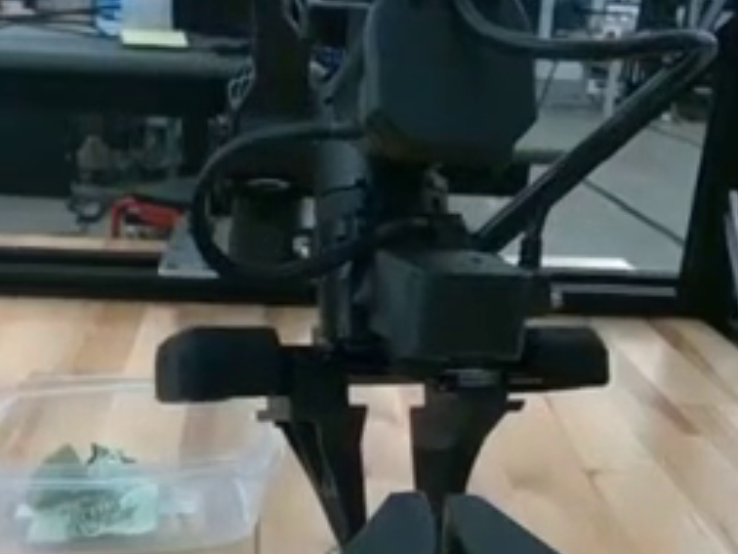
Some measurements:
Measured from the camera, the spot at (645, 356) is 647 mm away.
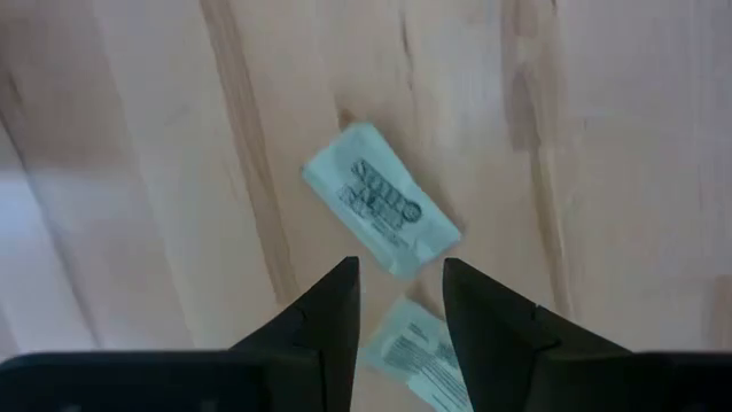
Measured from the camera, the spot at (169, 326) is 185 mm away.
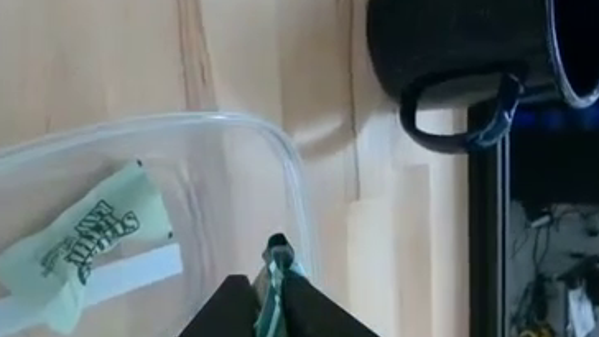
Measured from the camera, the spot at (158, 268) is 194 mm away.
